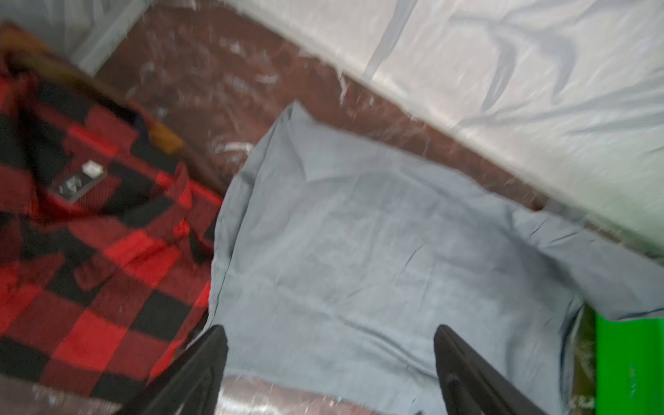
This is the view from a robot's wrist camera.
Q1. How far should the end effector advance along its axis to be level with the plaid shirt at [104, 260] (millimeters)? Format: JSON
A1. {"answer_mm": 110}

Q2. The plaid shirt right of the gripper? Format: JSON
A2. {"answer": false}

